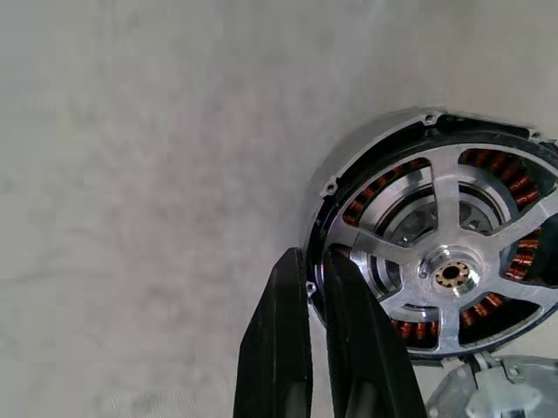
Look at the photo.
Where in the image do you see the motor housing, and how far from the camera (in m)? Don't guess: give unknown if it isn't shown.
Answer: <324, 209>, 0.093 metres
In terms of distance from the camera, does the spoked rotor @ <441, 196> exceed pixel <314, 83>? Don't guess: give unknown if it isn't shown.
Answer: no
